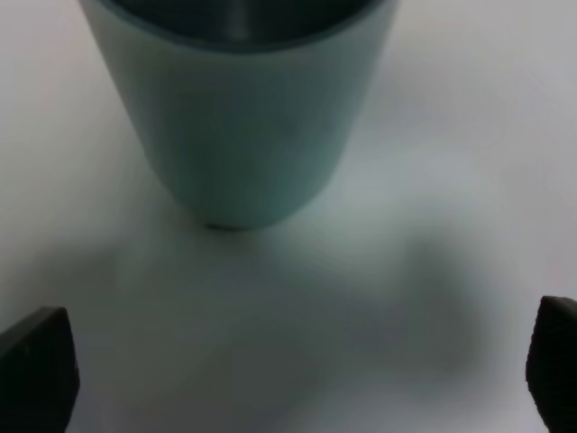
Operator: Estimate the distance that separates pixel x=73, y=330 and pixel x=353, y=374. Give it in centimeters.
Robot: About 8.9 centimeters
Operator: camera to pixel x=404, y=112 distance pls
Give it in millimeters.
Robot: About 214 millimeters
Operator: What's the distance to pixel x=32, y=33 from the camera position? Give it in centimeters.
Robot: About 21.5 centimeters
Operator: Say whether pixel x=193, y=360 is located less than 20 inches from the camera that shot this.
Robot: Yes
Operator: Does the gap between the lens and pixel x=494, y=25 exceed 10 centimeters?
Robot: Yes
